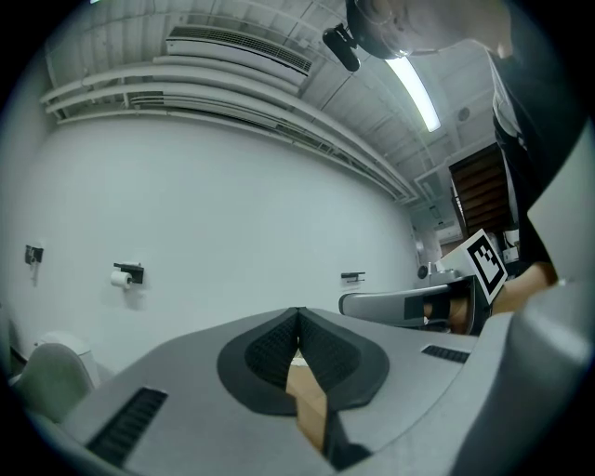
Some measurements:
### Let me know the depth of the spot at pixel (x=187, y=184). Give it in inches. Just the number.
33.2

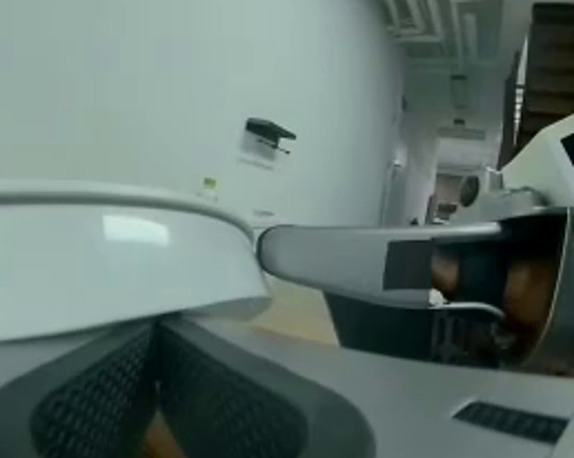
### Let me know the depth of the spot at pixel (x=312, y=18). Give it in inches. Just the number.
66.6

